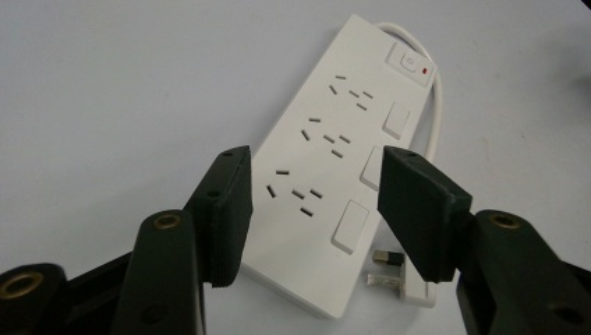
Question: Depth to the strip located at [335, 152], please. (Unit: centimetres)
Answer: 19.3 centimetres

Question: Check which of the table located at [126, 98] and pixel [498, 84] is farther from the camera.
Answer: pixel [498, 84]

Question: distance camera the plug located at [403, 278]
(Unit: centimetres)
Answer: 18.0 centimetres

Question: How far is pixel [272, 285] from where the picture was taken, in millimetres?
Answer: 160 millimetres

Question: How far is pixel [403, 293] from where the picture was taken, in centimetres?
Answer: 17.6 centimetres

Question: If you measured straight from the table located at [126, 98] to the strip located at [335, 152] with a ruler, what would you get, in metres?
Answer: 0.141 metres

